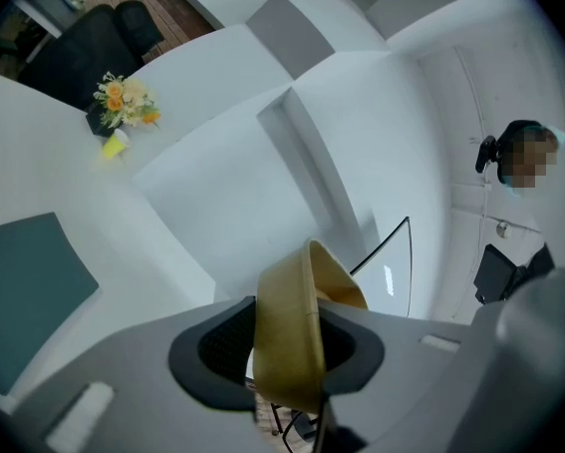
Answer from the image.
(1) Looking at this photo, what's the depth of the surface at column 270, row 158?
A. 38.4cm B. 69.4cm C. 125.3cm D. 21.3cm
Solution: B.
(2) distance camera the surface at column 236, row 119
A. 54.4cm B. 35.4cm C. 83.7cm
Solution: A.
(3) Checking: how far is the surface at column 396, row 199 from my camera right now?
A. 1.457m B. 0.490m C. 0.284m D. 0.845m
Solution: D.
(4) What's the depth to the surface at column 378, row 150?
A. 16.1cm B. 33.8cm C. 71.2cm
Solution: C.
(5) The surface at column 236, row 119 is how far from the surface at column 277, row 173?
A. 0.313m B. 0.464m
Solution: A.
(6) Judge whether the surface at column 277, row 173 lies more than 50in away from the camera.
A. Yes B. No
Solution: B.
